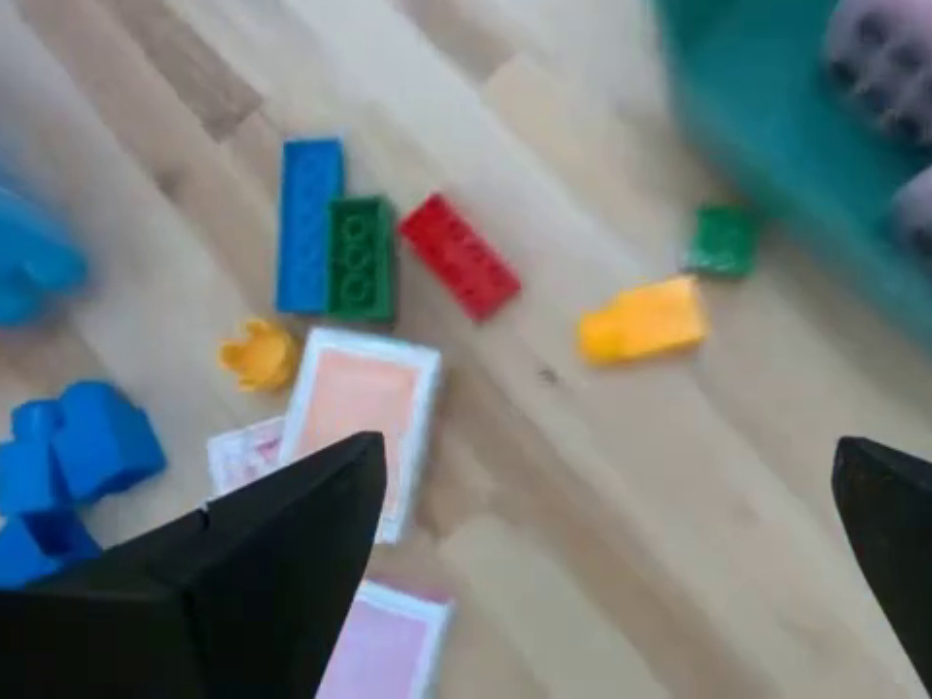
Knock the red block at column 457, row 253 into the yellow block at column 641, row 319: which way does the yellow block at column 641, row 319 go on camera, left or right? Answer: Right
Would the right arm have the shorter reach to the green block at column 721, row 237, if arms stood at the photo's left and right edges? Answer: Yes
After a left-right flip of the image, is the green block at column 721, row 237 to the right or left of the red block at column 457, row 253? Answer: Left
To find the yellow block at column 641, row 319 in a copy of this photo flipped top-to-bottom, should you look on the left or right? Answer: Right
